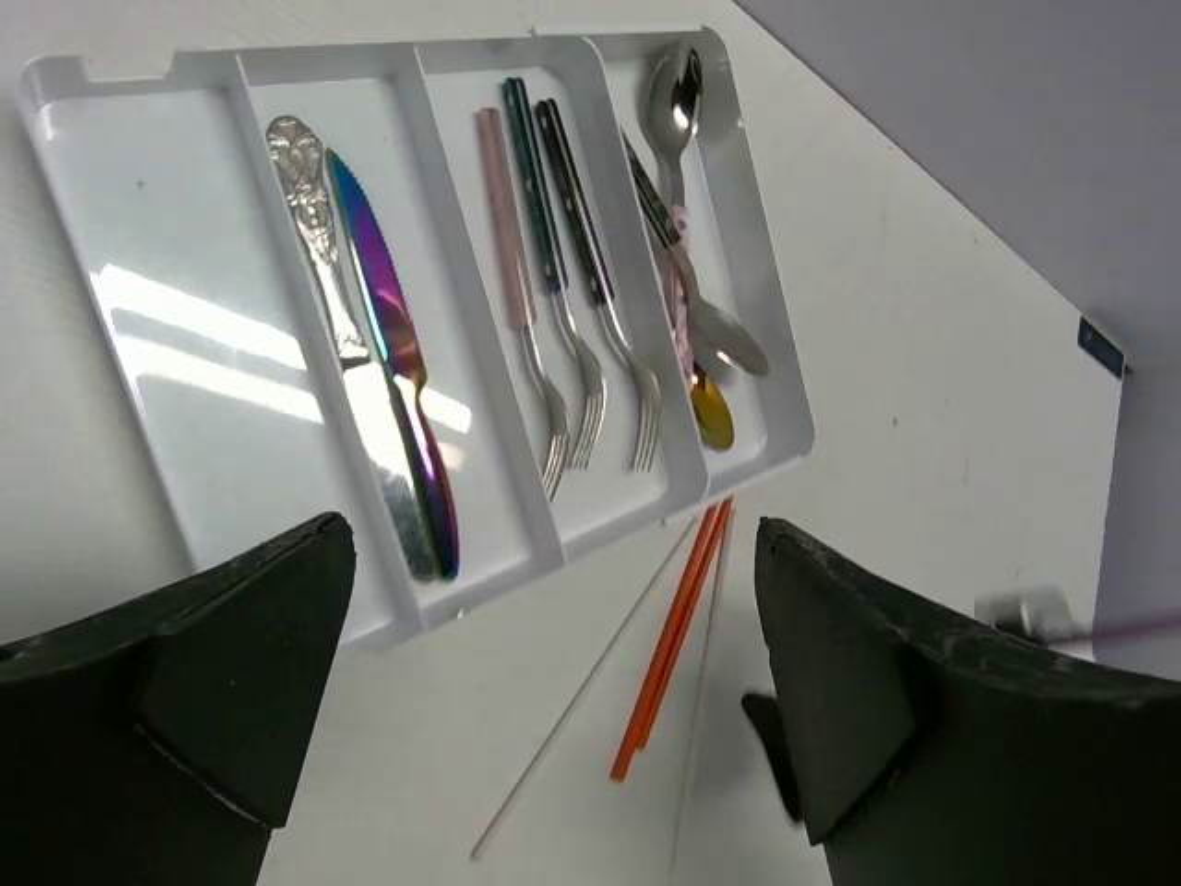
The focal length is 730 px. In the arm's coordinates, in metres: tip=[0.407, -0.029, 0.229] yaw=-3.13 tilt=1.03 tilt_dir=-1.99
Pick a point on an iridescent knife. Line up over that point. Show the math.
Iridescent knife: pixel (392, 323)
Spot straight below the gripper: (295, 489)
Offset right in the image ≈ 0.045 m
Offset up in the image ≈ 0.080 m
Image right, in the arm's axes = (cos(yaw), sin(yaw)) = (cos(-3.13), sin(-3.13)) = (-1.000, -0.012)
Image up, in the arm's axes = (-sin(yaw), cos(yaw)) = (0.012, -1.000)
Move = offset right × image right + offset up × image up = 0.045 × (-1.000, -0.012) + 0.080 × (0.012, -1.000) = (-0.044, -0.081) m
Goal = tip + move = (0.407, -0.029) + (-0.044, -0.081) = (0.363, -0.110) m
Length of the move = √((-0.044)² + (-0.081)²) = 0.092 m
Already lined up (within 0.02 m)? 0.092 ≥ 0.02, so no
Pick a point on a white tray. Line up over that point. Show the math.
White tray: pixel (157, 165)
Spot straight below the gripper: (295, 489)
Offset right in the image ≈ -0.057 m
Offset up in the image ≈ 0.141 m
Image right, in the arm's axes = (cos(yaw), sin(yaw)) = (cos(-3.13), sin(-3.13)) = (-1.000, -0.012)
Image up, in the arm's axes = (-sin(yaw), cos(yaw)) = (0.012, -1.000)
Move = offset right × image right + offset up × image up = -0.057 × (-1.000, -0.012) + 0.141 × (0.012, -1.000) = (0.059, -0.140) m
Goal = tip + move = (0.407, -0.029) + (0.059, -0.140) = (0.466, -0.169) m
Length of the move = √(0.059² + (-0.140)²) = 0.152 m
Already lined up (within 0.02 m)? 0.152 ≥ 0.02, so no
